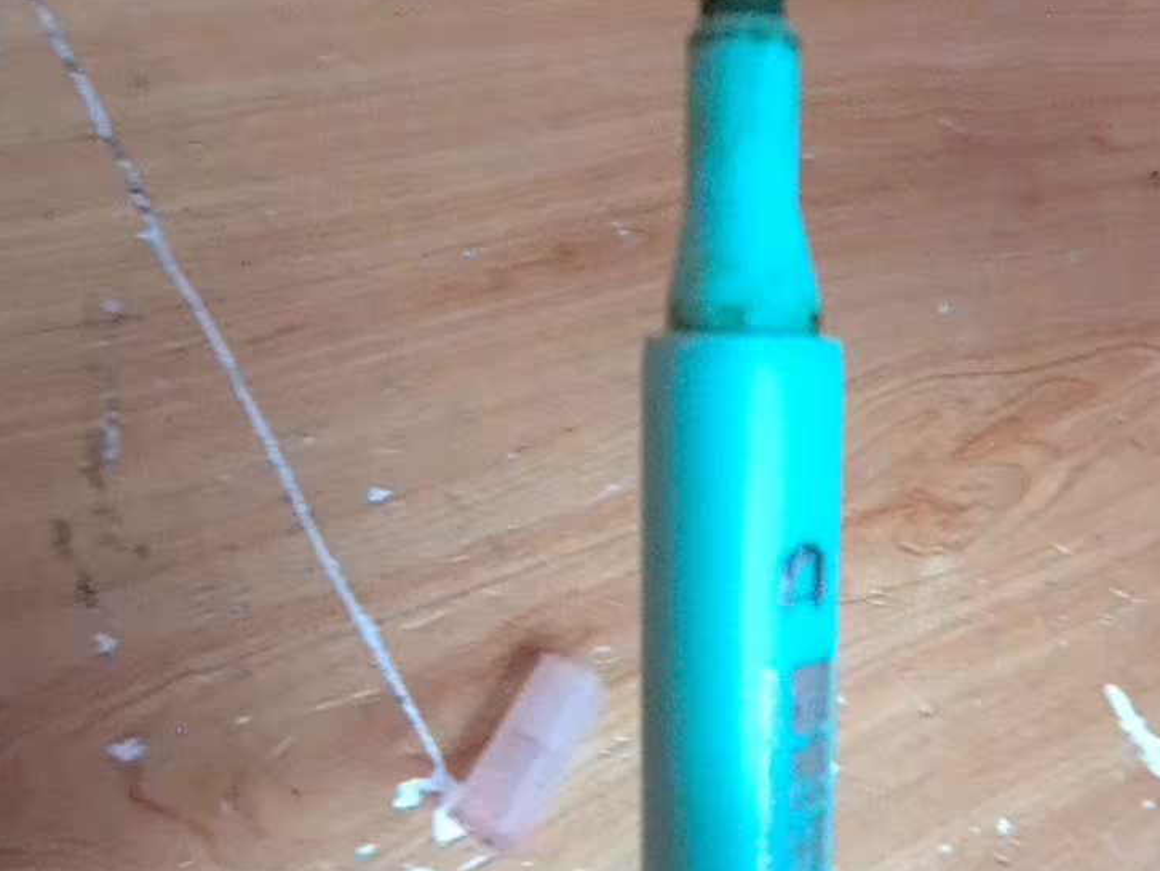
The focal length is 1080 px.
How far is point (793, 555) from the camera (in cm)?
7.6
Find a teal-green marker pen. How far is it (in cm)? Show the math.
Pixel: (745, 382)
Edge pixels: (643, 739), (833, 739)
Apparent size = 833 − 643 = 190 px
Real size ≈ 1.4 cm
Depth = focal length × real size / apparent size = 1080 × 1.4 / 190 = 8.0 cm
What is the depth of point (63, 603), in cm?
19.2
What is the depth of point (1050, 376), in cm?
29.2
